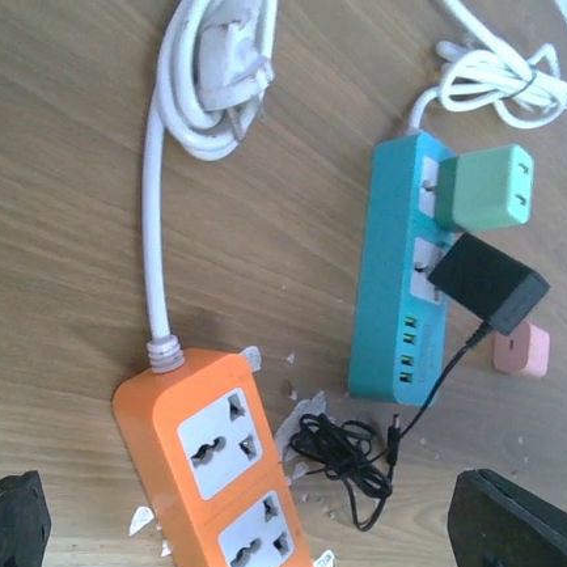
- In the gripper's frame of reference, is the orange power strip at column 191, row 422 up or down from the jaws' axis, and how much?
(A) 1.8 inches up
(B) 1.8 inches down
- (B) 1.8 inches down
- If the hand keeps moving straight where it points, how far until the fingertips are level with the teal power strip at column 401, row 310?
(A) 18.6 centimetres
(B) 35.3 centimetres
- (A) 18.6 centimetres
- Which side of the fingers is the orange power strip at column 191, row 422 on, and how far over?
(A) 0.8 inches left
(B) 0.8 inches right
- (A) 0.8 inches left
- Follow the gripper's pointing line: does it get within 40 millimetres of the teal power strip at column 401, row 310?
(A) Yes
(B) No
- (B) No
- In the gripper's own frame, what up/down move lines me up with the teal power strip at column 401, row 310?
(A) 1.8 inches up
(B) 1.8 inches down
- (B) 1.8 inches down
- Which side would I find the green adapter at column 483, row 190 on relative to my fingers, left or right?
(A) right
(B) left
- (A) right
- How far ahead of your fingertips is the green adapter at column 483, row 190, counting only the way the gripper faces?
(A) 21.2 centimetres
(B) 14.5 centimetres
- (A) 21.2 centimetres
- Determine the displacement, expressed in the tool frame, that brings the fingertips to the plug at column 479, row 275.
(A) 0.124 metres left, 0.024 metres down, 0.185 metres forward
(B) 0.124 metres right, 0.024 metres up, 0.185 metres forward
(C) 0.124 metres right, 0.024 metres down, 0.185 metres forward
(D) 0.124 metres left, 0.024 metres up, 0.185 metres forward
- (C) 0.124 metres right, 0.024 metres down, 0.185 metres forward
